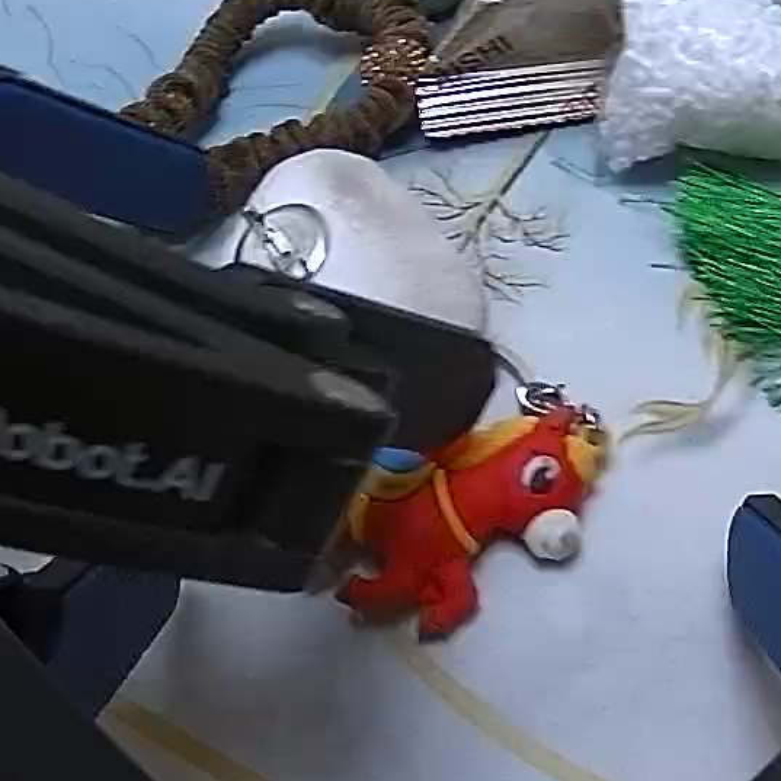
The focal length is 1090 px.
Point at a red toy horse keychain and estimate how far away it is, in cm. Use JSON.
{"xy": [525, 474], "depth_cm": 16.5}
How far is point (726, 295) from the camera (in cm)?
19.4
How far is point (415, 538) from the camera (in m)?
0.159
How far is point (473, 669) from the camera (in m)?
0.156
